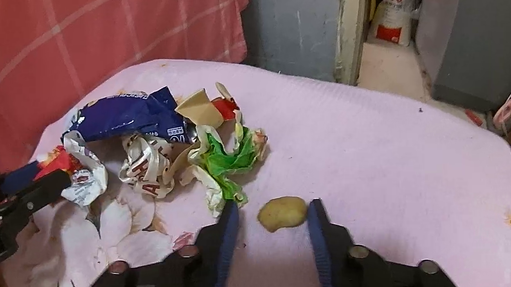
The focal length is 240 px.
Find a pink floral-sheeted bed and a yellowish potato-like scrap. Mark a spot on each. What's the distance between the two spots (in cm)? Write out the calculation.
Pink floral-sheeted bed: at (390, 156), depth ≈ 13.6 cm
Yellowish potato-like scrap: at (283, 214), depth ≈ 11.7 cm
Offset in the image plane ≈ 7.3 cm
Depth offset = 13.6 - 11.7 = 1.9 cm
Total distance = sqrt(offset in the image plane^2 + depth offset^2) = sqrt(7.3^2 + 1.9^2) = 7.5 cm
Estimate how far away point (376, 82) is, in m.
0.99
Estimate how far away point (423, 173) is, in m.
0.12
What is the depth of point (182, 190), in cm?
14.1
